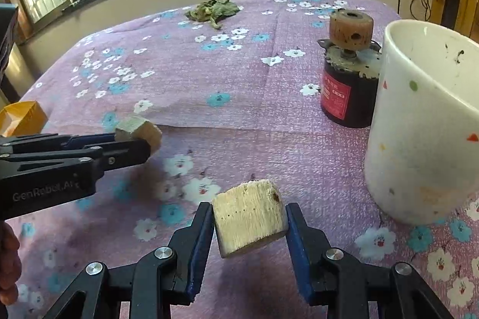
### Reading the objects left to right like words in a sentence, does the speckled pale chunk located at <249, 213> come before or after the white cup located at <434, 154>?
before

### Splitting the picture with one vertical line so the white cup located at <434, 154> and the speckled pale chunk located at <249, 213> land on different sides, which side gets the white cup located at <434, 154>: left or right?
right

